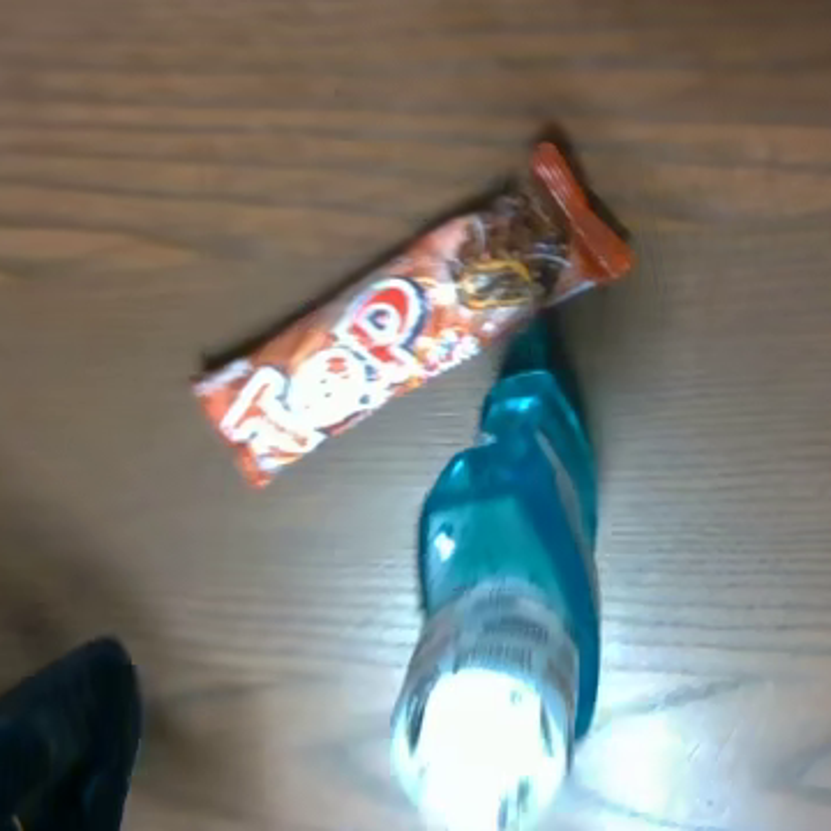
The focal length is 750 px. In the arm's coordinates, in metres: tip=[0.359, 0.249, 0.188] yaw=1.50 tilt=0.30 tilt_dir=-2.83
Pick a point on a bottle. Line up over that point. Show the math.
Bottle: at (492, 714)
Spot straight below the gripper: (530, 528)
Gap right in the image ≈ -0.004 m
Gap up in the image ≈ -0.019 m
Image right, in the arm's axes = (cos(yaw), sin(yaw)) = (cos(1.50), sin(1.50)) = (0.071, 0.997)
Image up, in the arm's axes = (-sin(yaw), cos(yaw)) = (-0.997, 0.071)
Move = gap right × image right + gap up × image up = -0.004 × (0.071, 0.997) + (-0.019) × (-0.997, 0.071) = (0.019, -0.005) m
Goal = tip + move = (0.359, 0.249) + (0.019, -0.005) = (0.378, 0.244) m
Distance to move = √(0.019² + (-0.005)²) = 0.01965 m
Already lined up (within 0.02 m)? 0.01965 < 0.02, so yes
